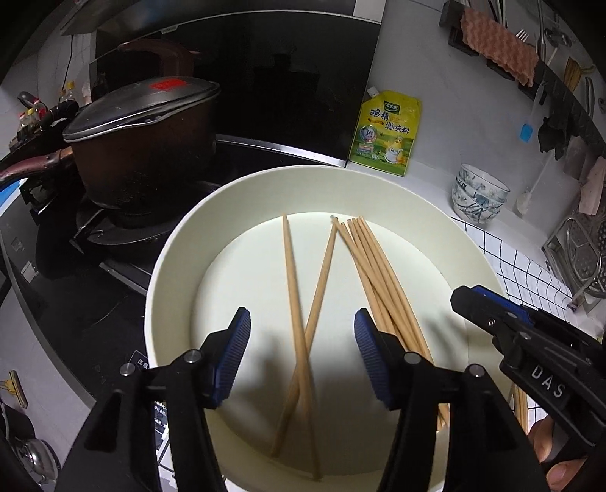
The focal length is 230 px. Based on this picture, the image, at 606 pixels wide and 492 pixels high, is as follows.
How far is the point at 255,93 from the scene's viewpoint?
36.8cm

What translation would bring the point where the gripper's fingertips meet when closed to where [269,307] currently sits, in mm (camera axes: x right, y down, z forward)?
(-27, 9, 53)

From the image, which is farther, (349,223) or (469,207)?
(469,207)

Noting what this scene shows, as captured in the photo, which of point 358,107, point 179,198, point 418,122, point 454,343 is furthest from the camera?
point 418,122

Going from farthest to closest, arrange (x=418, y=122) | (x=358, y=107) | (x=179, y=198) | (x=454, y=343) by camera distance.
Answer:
(x=418, y=122)
(x=358, y=107)
(x=179, y=198)
(x=454, y=343)

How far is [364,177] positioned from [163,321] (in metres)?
0.234

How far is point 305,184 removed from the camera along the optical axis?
241 millimetres

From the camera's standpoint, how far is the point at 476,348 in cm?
16.4

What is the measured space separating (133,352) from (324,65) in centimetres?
47.9

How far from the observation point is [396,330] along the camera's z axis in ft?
0.596

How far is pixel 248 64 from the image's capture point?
12.74 inches

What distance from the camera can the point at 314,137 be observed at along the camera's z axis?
1.340 feet

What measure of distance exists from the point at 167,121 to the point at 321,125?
311 mm

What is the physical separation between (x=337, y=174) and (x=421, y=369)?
216 mm

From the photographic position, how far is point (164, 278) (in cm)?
12.8

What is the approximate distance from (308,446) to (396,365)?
101mm

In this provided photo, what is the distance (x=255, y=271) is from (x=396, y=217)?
0.566 ft

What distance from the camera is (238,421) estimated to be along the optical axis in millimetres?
120

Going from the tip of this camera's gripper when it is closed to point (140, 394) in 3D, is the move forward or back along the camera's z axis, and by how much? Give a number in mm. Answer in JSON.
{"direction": "back", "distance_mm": 77}

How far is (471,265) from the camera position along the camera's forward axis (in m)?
0.199

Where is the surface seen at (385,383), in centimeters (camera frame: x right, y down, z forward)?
(3.0, 4.7, 7.0)

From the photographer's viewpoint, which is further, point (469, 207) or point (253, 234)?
point (469, 207)

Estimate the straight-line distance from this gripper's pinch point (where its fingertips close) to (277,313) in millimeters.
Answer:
56

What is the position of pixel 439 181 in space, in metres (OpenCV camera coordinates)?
(0.313, -0.165, 0.447)

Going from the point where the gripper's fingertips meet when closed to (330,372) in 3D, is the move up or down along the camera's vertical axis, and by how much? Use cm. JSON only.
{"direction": "down", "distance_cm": 5.3}

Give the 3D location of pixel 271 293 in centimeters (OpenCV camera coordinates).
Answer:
(-2.6, 3.3, 19.3)

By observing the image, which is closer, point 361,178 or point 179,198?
point 179,198
